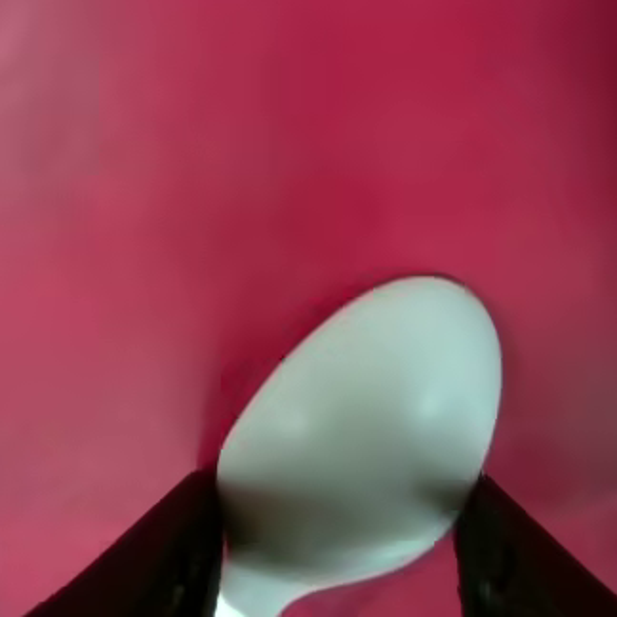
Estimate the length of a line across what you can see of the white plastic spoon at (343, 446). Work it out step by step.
True size ≈ 3.8 cm
Edge pixels: (223, 446), (488, 446)
Size in the image = 488 - 223 = 265 px
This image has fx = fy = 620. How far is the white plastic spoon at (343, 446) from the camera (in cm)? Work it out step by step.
Distance from the camera = focal length · true size / size in the image = 620 · 3.8 / 265 = 8.9 cm
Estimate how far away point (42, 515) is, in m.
0.10
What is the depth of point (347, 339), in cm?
8.4
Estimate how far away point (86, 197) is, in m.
0.08
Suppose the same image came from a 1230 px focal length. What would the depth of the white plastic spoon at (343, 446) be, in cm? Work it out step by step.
Distance from the camera = focal length · true size / size in the image = 1230 · 3.8 / 265 = 17.6 cm
